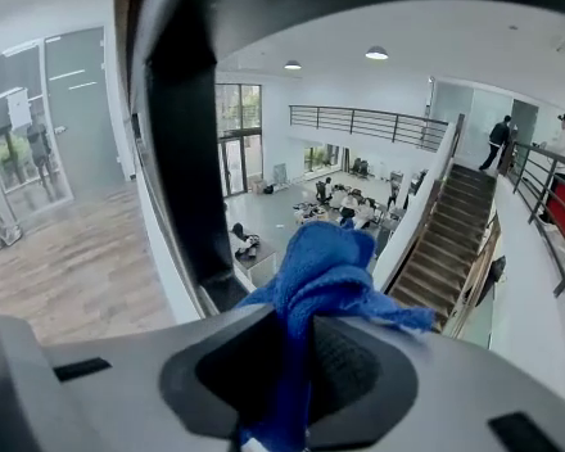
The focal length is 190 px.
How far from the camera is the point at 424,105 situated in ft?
13.37

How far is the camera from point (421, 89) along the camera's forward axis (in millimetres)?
3862

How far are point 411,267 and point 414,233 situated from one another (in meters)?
0.77

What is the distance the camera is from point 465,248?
303.1 centimetres

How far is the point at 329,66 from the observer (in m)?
5.33

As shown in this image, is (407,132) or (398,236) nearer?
(398,236)

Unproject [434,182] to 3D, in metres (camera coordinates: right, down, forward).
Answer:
(2.905, -0.779, 3.039)

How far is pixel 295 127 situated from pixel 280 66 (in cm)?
259.4

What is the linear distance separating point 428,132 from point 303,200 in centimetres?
503.4

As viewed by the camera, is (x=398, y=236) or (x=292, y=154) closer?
(x=398, y=236)

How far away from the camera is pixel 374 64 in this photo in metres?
4.36

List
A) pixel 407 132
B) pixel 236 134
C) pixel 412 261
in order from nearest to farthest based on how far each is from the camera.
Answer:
pixel 412 261 < pixel 407 132 < pixel 236 134

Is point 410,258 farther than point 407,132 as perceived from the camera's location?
No

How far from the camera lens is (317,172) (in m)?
10.33

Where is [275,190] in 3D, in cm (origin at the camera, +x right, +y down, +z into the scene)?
(-32.3, -159.3, 859.5)

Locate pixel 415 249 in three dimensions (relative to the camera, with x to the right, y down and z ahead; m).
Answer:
(2.770, 0.539, 3.560)

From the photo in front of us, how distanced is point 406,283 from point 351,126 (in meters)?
5.08

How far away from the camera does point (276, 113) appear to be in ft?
23.91

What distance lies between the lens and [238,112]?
6.51 m

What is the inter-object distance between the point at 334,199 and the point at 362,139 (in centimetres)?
230.5

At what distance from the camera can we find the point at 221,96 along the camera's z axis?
5.88m

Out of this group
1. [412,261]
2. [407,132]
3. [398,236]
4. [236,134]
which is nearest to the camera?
[398,236]

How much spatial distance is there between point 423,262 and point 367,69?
5826 mm
